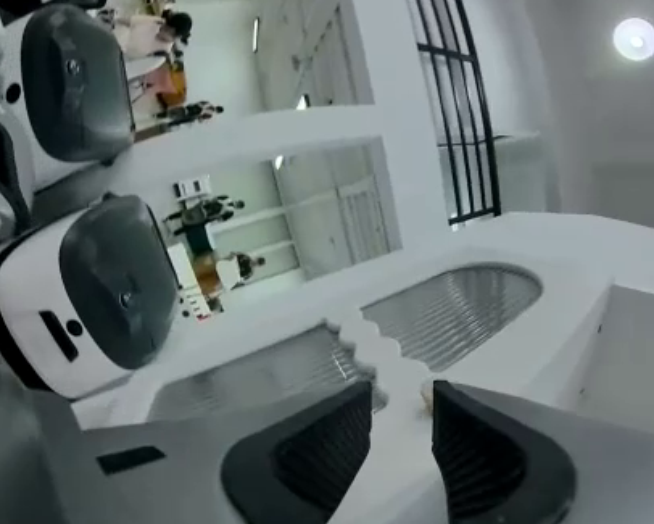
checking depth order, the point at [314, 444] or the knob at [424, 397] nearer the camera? The point at [314, 444]
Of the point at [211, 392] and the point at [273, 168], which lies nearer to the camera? The point at [211, 392]
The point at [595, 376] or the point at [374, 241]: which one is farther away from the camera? The point at [374, 241]
